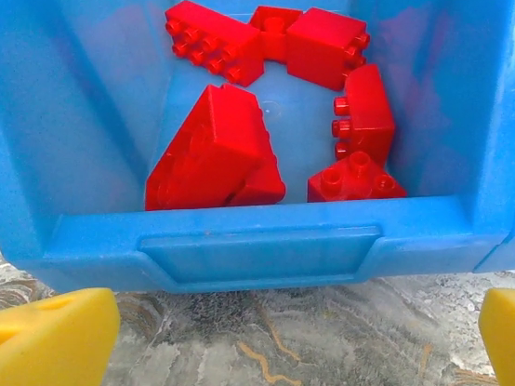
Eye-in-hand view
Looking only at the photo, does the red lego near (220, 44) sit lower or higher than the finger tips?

higher

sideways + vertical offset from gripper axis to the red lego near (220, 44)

left by 46 millimetres, then up by 47 millimetres

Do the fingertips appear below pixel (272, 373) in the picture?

no

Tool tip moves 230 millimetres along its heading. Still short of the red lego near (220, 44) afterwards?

no

